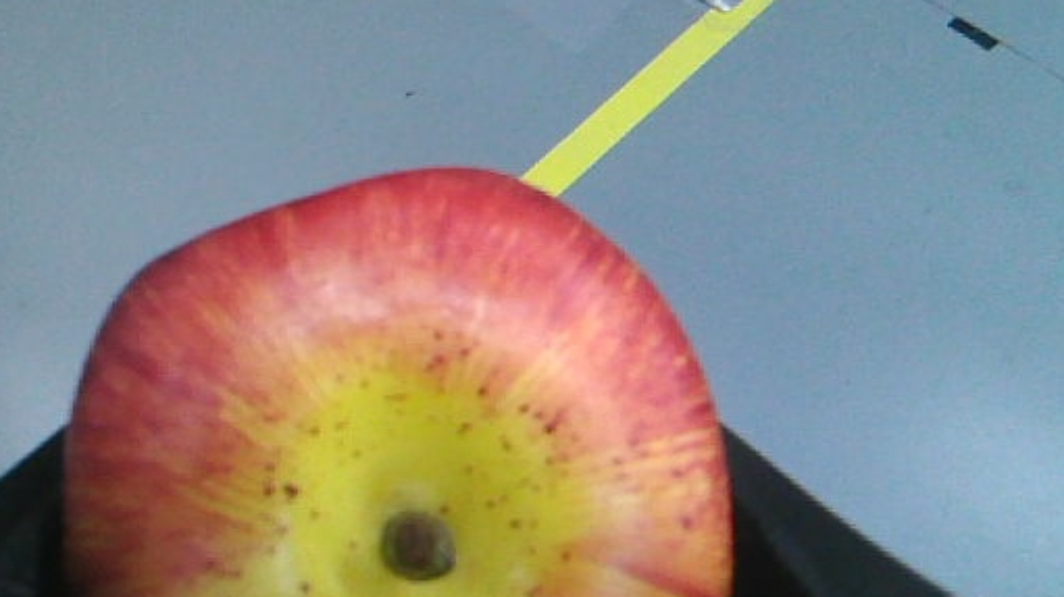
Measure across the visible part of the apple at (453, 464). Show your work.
True size ~ 6.1 cm
Endpoints: (67, 464), (723, 464)
Apparent size = 723 - 67 = 656 px
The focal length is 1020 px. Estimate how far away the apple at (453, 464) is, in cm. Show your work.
Depth = focal length * true size / apparent size = 1020 * 6.1 / 656 = 9.5 cm
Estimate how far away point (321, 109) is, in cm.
146.5
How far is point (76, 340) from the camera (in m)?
1.32
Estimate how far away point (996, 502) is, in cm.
107.7
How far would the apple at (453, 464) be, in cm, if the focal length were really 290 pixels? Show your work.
Depth = focal length * true size / apparent size = 290 * 6.1 / 656 = 2.7 cm
